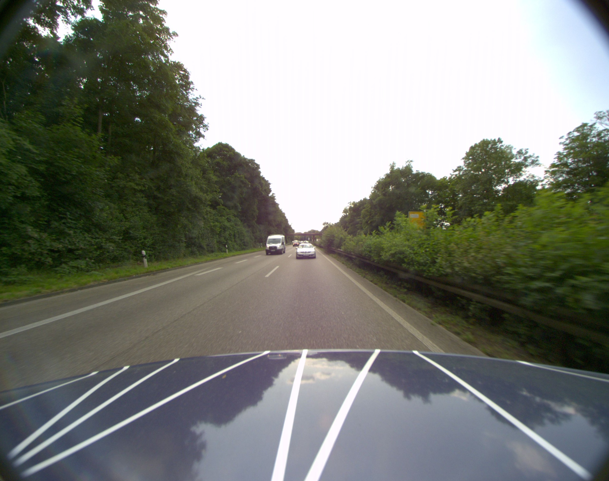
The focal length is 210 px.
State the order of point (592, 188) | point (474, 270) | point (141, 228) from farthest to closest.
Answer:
point (592, 188) > point (141, 228) > point (474, 270)

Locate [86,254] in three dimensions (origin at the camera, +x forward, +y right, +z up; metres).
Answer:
(10.49, -10.76, -0.57)

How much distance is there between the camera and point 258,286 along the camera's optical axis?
8.25 metres

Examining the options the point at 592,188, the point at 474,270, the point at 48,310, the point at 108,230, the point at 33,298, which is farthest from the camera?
the point at 592,188

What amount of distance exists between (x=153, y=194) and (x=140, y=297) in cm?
1348

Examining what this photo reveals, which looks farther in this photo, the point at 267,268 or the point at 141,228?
the point at 141,228

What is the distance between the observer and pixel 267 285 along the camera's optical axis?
8.24 metres

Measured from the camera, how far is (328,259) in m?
18.7

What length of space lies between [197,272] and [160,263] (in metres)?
5.11

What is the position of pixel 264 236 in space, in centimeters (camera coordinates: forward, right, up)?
(5414, -1040, 164)

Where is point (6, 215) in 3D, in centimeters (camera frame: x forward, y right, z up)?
(830, -1160, 106)

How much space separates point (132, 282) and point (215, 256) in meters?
11.5

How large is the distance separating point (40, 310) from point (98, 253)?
24.3 ft

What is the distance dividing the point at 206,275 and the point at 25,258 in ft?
21.2

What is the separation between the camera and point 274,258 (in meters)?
21.0

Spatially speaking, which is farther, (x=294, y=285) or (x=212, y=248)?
(x=212, y=248)

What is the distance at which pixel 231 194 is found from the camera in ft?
126

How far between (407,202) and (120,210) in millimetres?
40749

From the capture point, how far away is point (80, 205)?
1124 cm

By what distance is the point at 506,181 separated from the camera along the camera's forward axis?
1037 inches

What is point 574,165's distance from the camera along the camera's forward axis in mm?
31838

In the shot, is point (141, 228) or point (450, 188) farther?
point (450, 188)

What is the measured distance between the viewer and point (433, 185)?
3777 cm
